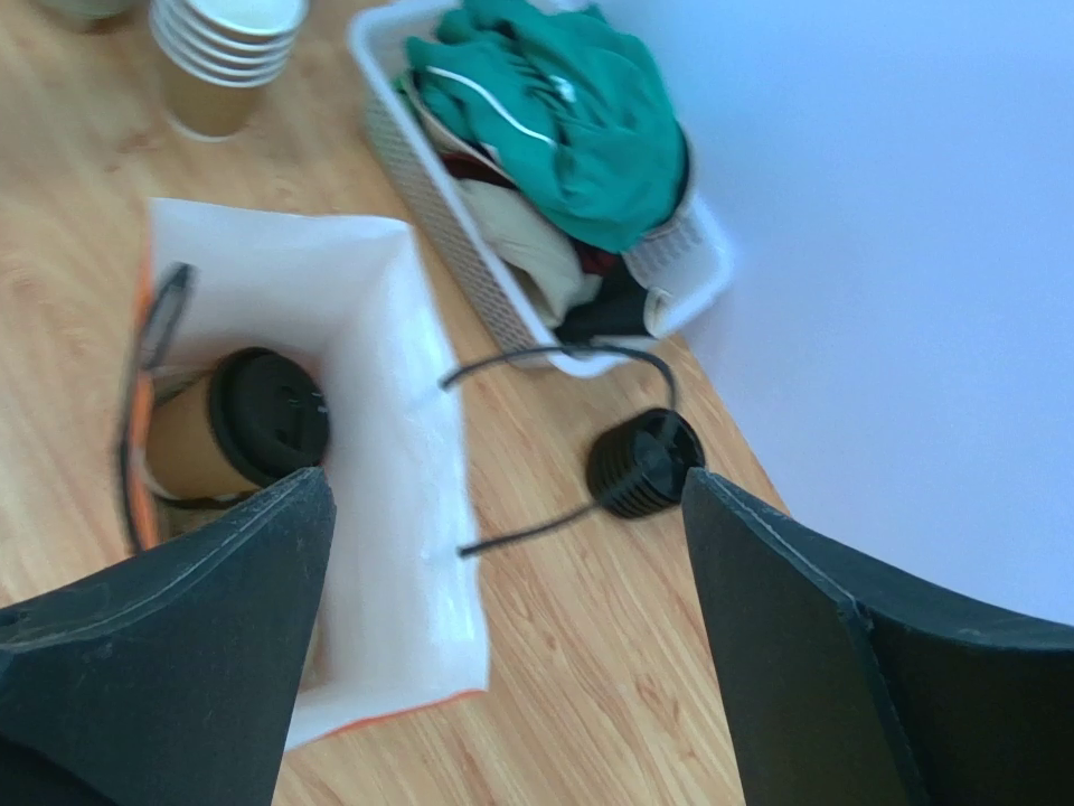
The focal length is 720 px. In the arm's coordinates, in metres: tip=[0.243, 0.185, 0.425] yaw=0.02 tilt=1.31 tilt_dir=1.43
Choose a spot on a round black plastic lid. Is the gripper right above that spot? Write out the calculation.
Round black plastic lid: at (265, 395)
Going straight down, the gripper lands at: (202, 629)
Error right in the image ≈ -0.002 m
Error up in the image ≈ 0.124 m
Image right, in the arm's axes = (cos(yaw), sin(yaw)) = (cos(0.02), sin(0.02)) = (1.000, 0.020)
Image up, in the arm's axes = (-sin(yaw), cos(yaw)) = (-0.020, 1.000)
Move = error right × image right + error up × image up = -0.002 × (1.000, 0.020) + 0.124 × (-0.020, 1.000) = (-0.004, 0.124) m
New position = tip + move = (0.243, 0.185) + (-0.004, 0.124) = (0.239, 0.309) m
Distance to move = √((-0.004)² + 0.124²) = 0.124 m
Lined up (within 0.02 m)? 0.124 ≥ 0.02, so no
